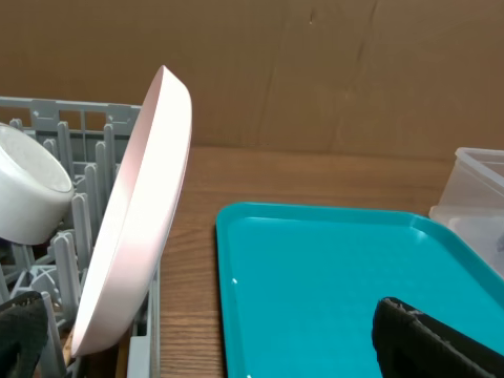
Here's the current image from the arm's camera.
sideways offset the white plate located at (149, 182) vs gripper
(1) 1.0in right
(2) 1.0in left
2

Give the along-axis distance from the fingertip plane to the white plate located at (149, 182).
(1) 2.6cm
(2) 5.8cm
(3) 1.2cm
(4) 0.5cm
2

